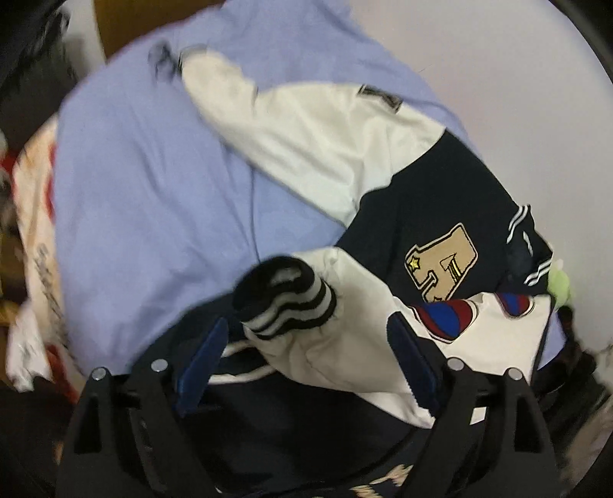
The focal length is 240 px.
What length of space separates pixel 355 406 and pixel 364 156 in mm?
293

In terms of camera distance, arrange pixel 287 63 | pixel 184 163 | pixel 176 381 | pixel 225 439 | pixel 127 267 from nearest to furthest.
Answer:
1. pixel 176 381
2. pixel 225 439
3. pixel 127 267
4. pixel 184 163
5. pixel 287 63

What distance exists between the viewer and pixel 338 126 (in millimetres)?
277

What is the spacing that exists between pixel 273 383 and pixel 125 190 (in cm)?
30.7

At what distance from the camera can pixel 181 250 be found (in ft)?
0.773

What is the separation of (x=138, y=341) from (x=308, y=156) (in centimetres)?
29.9

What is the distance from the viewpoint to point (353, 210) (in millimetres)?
266

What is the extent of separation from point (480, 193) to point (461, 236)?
3.28 inches

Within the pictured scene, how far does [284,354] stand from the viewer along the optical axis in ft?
0.671

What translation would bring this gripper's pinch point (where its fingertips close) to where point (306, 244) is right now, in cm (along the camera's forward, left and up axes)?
(13.4, 0.4, 5.0)

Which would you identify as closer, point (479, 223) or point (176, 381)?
point (176, 381)

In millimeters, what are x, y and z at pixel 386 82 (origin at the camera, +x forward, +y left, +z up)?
(292, -125, 281)

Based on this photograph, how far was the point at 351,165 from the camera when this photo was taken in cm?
27.5

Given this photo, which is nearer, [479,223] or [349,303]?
[349,303]

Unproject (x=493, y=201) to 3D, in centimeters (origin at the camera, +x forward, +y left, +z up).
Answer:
(29.6, -30.4, 9.0)

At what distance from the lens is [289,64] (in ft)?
1.033

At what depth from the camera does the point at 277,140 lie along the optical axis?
27.5 centimetres

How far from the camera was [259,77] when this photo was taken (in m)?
0.311

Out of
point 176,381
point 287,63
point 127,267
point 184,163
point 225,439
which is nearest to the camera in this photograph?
point 176,381

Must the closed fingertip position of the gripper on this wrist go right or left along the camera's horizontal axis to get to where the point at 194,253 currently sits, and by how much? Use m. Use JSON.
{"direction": "left", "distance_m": 0.127}

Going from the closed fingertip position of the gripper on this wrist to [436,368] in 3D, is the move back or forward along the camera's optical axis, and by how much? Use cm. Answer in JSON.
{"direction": "back", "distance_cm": 6.1}

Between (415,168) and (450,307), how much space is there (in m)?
0.191

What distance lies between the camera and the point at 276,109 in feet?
0.946

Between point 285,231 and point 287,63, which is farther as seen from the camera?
point 287,63

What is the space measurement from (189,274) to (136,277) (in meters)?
0.067

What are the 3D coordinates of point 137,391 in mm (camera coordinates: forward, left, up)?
(49, 52, -41)

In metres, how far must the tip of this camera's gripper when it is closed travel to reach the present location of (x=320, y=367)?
0.091
